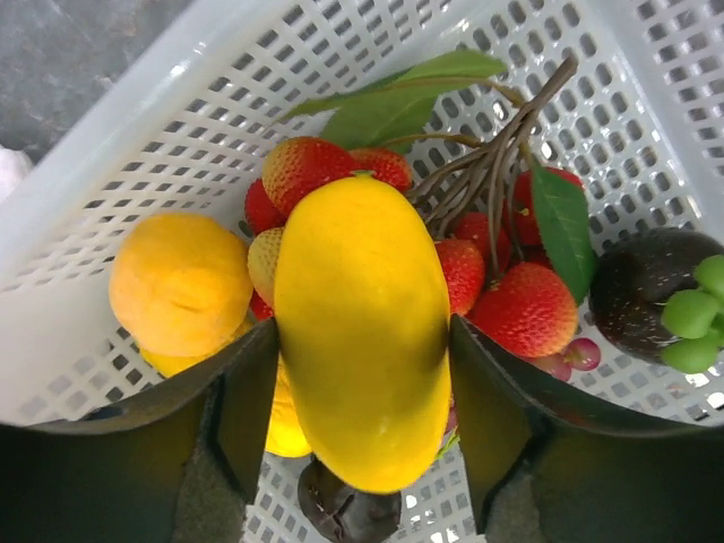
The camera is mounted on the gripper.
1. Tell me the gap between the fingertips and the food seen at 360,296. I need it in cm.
Something like 2 centimeters.
